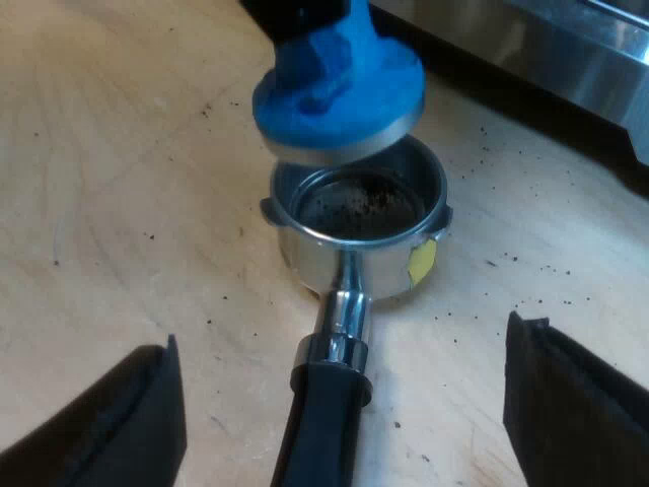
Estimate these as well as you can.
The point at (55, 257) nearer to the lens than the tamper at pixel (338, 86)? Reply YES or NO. NO.
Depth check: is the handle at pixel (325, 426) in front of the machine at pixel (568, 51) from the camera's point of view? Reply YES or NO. YES.
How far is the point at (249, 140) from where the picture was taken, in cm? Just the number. 27.4
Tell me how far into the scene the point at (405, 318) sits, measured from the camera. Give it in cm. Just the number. 22.2
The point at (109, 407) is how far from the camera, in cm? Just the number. 7.7
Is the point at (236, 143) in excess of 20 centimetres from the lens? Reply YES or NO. YES.
